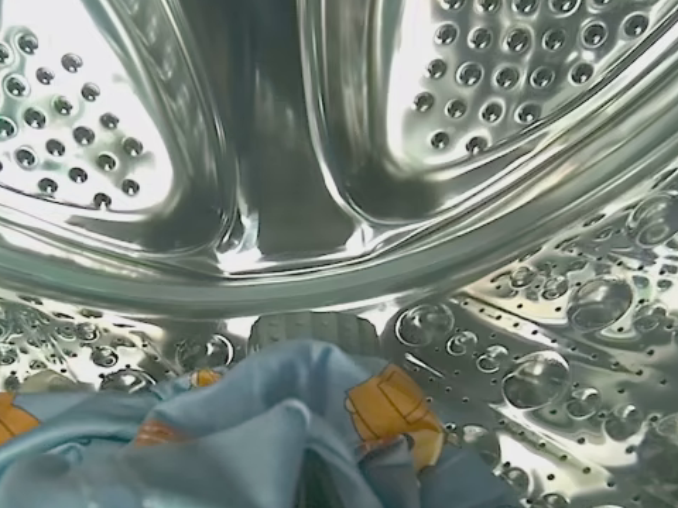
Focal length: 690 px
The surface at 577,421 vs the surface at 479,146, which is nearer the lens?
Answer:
The surface at 577,421
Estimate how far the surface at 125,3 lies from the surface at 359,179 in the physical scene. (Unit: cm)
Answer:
Approx. 11.8 centimetres
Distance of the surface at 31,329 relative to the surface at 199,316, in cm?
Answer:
Approx. 7.7 centimetres
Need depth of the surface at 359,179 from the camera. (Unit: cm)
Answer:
Approx. 31.9 centimetres
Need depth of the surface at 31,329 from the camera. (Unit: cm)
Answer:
Approx. 29.4 centimetres
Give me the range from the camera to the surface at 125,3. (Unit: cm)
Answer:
Approx. 26.9 centimetres
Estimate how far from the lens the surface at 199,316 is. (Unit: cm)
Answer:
Approx. 32.7 centimetres
